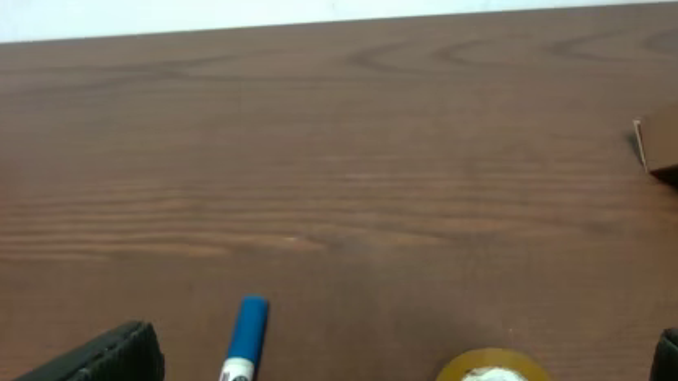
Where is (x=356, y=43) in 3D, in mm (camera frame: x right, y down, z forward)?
(19, -155, 552)

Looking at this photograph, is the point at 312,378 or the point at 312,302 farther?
the point at 312,302

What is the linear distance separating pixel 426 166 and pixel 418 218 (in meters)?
0.055

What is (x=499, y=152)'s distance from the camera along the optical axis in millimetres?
385

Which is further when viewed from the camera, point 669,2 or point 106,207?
point 669,2

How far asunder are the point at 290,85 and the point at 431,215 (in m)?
0.221

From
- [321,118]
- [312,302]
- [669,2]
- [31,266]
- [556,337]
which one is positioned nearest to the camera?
[556,337]

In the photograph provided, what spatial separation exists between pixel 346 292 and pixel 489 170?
0.463 feet

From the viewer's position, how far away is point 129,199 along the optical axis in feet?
1.319

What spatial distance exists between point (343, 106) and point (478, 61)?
0.143 meters

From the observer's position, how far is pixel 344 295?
30.6 cm

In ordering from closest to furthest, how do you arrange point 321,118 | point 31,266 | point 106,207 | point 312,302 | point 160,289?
1. point 312,302
2. point 160,289
3. point 31,266
4. point 106,207
5. point 321,118

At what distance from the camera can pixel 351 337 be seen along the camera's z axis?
284 mm

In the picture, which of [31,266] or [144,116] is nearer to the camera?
[31,266]

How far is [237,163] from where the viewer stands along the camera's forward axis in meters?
0.418

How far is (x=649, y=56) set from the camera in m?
0.462

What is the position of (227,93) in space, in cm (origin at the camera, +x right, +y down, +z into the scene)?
(-10.2, -9.1, 50.5)

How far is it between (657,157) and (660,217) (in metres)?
0.045

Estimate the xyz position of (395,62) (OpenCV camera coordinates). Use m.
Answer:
(0.056, -0.125, 0.510)

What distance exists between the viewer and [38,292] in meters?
0.343

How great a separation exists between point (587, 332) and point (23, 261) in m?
0.346

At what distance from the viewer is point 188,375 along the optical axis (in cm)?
28.3

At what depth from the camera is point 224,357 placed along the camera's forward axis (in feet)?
0.944
